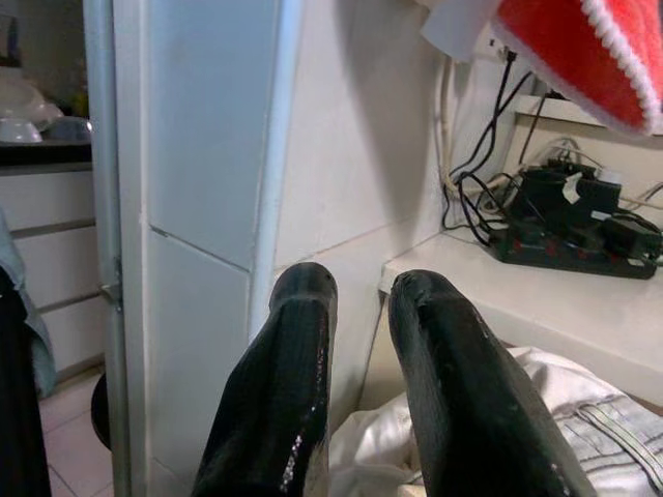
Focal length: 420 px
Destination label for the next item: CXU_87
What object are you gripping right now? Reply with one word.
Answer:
Nothing
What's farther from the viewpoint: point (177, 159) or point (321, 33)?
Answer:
point (177, 159)
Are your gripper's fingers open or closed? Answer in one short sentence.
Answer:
The gripper is open, with a gap between its two fingers.
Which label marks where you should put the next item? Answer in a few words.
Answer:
CXU_87
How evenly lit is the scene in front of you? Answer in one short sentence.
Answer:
The lighting is uneven, with shadows on the white wall and a darker area at the left.
